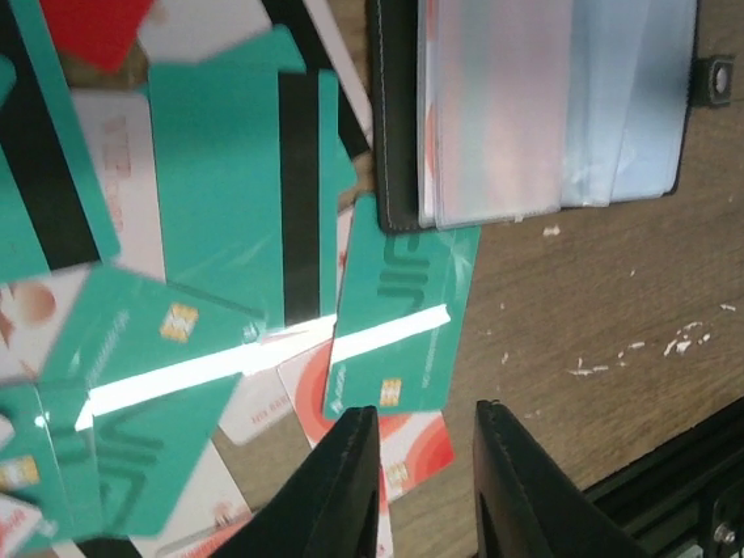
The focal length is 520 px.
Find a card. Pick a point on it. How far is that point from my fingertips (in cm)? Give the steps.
Where the fingertips would meet: pixel (427, 435), depth: about 9.5 cm
Card: pixel (406, 282), depth: about 19.5 cm
Ahead = object depth - fingertip depth = 19.5 - 9.5 = 10.0 cm
Right of the fingertips: about -0.7 cm
Down from the fingertips: about -2.2 cm
Total distance = sqrt(ahead^2 + right^2 + down^2) = sqrt(10.0^2 + (-0.7)^2 + (-2.2)^2) = 10.3 cm
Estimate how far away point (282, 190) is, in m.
0.17
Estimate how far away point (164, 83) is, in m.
0.14
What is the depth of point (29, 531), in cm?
15.2
